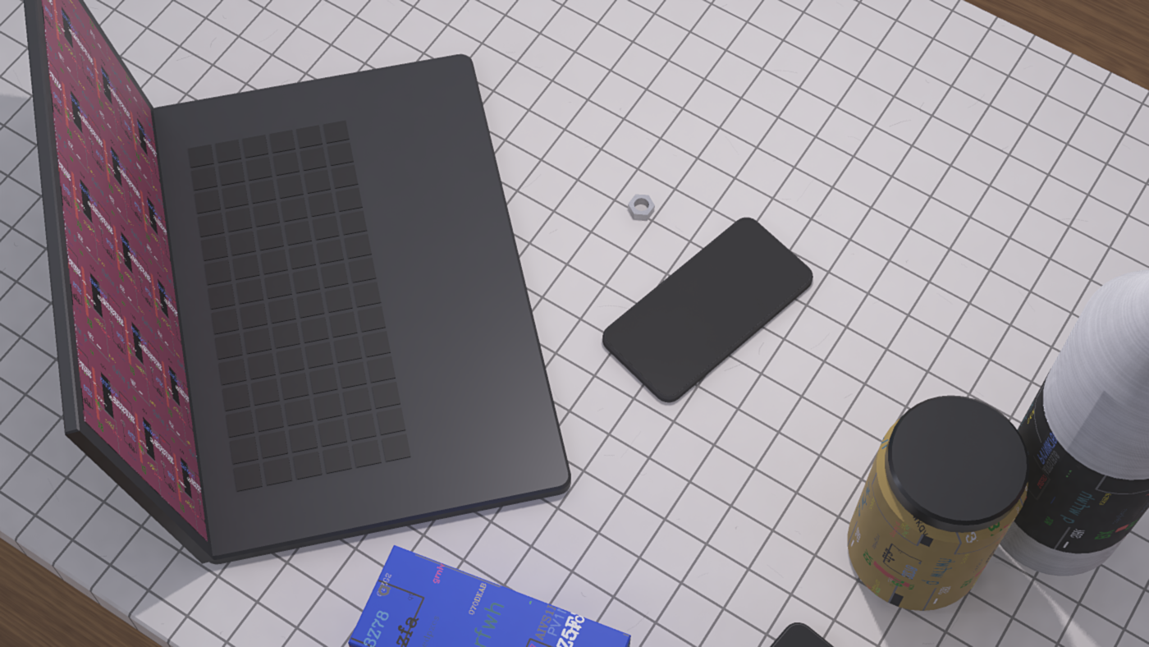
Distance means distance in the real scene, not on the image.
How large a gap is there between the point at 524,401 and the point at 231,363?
0.635 ft

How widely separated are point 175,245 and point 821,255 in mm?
440

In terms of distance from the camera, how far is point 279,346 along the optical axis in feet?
3.806

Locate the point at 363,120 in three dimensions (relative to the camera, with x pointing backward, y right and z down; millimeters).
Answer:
(-1245, -148, -143)

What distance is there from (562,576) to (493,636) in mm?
123

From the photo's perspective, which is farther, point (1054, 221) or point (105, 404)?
point (1054, 221)

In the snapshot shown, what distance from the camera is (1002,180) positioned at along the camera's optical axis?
1.239m

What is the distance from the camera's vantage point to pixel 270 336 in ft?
3.822

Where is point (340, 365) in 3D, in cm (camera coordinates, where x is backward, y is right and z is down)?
(-115.5, -15.3, 2.8)

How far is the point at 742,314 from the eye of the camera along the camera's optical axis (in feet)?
3.866

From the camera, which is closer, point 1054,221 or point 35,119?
point 35,119

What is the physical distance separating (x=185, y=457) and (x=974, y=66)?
2.052 ft

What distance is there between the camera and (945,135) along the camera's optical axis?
49.44 inches

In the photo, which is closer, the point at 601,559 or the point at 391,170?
the point at 601,559

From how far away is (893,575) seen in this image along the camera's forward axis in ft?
3.451

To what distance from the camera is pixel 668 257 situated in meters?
1.208

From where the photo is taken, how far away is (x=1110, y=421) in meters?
0.920

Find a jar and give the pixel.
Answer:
(937, 502)

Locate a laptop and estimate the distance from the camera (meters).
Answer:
[287,298], 1.178 meters
